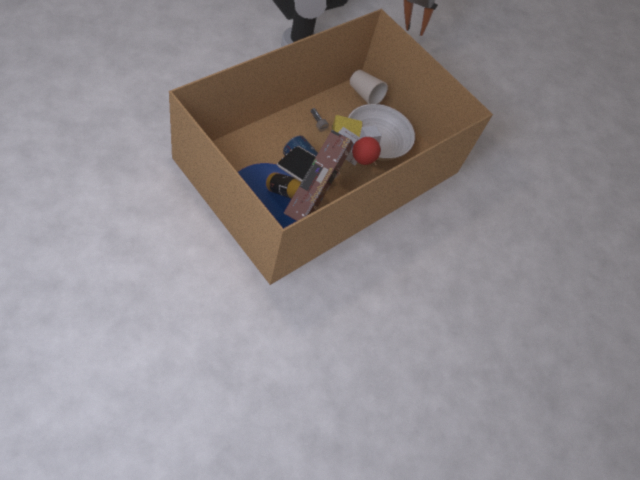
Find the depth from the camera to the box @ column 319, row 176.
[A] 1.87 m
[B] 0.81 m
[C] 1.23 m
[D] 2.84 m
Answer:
[C] 1.23 m
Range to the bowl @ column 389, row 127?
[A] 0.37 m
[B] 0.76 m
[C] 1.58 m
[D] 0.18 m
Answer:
[C] 1.58 m
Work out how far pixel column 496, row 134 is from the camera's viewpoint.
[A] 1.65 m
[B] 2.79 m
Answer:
[A] 1.65 m
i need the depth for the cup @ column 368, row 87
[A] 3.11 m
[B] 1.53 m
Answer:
[B] 1.53 m
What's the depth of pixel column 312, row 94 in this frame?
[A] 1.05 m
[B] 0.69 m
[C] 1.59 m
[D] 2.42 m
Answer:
[C] 1.59 m
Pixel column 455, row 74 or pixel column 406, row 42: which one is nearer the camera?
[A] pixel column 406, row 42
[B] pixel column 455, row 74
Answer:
[A] pixel column 406, row 42
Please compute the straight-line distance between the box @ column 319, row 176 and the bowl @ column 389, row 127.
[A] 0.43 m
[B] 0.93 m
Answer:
[A] 0.43 m
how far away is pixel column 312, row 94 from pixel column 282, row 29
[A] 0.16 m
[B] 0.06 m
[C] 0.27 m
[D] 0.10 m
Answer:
[C] 0.27 m
